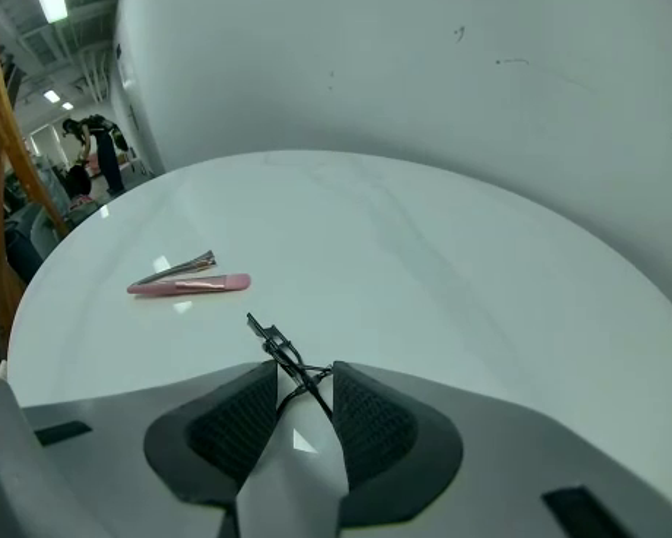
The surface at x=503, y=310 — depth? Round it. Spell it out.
sixteen centimetres
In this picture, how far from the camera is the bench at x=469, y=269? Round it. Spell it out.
nineteen centimetres
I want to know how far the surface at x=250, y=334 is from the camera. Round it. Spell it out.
fourteen centimetres
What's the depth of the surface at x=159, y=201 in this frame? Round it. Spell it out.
twenty-nine centimetres
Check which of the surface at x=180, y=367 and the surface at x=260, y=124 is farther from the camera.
the surface at x=260, y=124
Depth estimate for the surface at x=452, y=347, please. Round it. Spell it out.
fourteen centimetres
